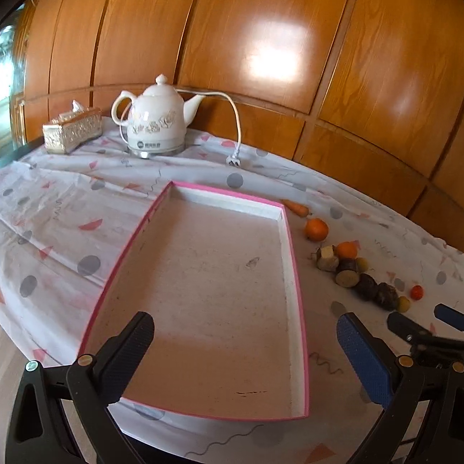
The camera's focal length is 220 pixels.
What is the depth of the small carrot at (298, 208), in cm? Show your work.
Physical span ~ 6.3 cm
Edges: (280, 200), (309, 214)
Apparent span = sqrt((309 - 280)**2 + (214 - 200)**2) = 32 px
Depth = focal length * physical span / apparent span = 220 * 6.3 / 32 = 43.3 cm
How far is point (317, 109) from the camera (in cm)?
44.0
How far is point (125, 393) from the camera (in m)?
0.134
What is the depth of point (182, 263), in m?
0.250
